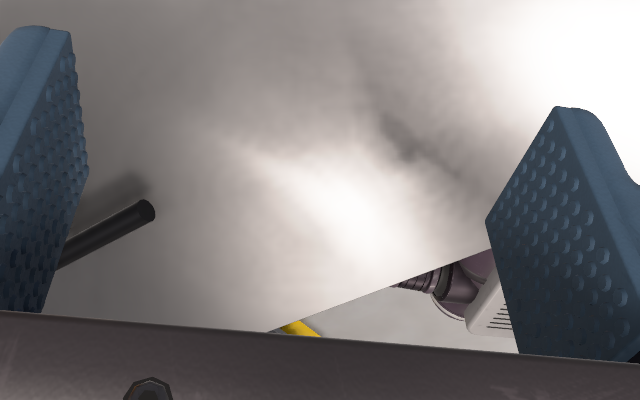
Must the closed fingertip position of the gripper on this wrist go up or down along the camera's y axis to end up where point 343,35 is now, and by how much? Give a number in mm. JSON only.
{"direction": "up", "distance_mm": 94}

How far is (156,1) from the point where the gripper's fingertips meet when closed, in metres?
0.28

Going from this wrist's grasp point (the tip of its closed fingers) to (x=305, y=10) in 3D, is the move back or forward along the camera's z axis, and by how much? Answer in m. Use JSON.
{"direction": "forward", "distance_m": 0.247}

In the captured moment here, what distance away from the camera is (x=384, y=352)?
6.9 cm

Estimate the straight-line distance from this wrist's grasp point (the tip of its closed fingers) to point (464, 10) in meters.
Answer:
0.29

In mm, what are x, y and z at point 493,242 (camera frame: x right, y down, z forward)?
(42, 10, 145)

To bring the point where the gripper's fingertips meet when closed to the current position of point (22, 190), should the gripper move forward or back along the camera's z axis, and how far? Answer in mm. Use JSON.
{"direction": "back", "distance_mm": 38}

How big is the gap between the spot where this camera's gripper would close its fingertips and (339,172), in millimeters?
355

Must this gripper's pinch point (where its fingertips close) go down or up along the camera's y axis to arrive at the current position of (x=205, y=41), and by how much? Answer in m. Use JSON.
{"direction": "up", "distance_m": 0.091}

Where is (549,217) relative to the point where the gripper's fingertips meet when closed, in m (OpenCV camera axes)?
(0.048, 0.016, -0.011)

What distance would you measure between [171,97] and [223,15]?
78 mm

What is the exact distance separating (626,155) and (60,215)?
0.46m

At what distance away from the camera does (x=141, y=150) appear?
0.46m

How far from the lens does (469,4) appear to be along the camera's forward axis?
0.38m

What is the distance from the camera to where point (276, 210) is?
51.8cm

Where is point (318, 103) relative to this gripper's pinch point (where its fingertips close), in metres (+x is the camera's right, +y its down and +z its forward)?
(0.001, -0.056, 0.302)

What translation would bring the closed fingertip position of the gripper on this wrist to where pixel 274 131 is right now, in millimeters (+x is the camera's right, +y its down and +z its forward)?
(-32, -38, 321)

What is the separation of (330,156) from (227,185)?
3.53 inches

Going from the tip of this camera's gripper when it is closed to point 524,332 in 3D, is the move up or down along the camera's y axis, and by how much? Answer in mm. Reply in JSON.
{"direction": "down", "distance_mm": 41}

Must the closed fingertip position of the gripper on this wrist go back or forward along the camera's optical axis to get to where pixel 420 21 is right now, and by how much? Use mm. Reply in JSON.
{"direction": "forward", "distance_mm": 254}
